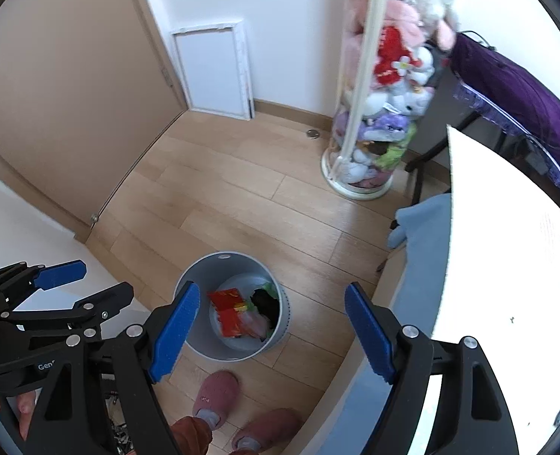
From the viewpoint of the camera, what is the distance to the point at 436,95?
1.717 feet

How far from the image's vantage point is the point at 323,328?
0.638 m

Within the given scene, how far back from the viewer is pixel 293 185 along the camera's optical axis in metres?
0.841

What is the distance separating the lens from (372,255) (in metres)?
0.718

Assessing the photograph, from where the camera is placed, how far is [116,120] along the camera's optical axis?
28.90 inches

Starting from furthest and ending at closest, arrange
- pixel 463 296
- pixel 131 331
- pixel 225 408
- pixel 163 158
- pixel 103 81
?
pixel 163 158 > pixel 103 81 > pixel 225 408 > pixel 463 296 > pixel 131 331

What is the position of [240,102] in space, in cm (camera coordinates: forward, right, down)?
(94.4, -17.6, -57.5)

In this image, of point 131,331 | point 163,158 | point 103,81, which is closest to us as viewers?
point 131,331

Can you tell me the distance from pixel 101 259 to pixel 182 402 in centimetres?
66.3

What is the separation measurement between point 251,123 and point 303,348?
3.100ft

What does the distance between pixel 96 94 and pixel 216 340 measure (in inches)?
39.12

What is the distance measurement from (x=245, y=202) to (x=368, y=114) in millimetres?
513

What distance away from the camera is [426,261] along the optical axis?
0.297m

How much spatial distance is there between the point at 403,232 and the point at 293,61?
0.713 meters

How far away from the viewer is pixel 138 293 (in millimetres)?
706

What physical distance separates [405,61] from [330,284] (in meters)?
0.635

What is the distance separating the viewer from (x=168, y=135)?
1020 millimetres

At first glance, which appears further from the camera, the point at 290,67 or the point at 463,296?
the point at 290,67

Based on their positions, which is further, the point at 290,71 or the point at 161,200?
the point at 161,200

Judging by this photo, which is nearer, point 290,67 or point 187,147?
point 290,67

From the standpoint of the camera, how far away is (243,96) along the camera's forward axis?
0.903 metres

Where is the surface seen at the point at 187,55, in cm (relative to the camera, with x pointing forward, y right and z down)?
(78.7, -42.2, -79.4)

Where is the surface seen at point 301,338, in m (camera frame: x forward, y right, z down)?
(0.630, 0.064, 0.331)
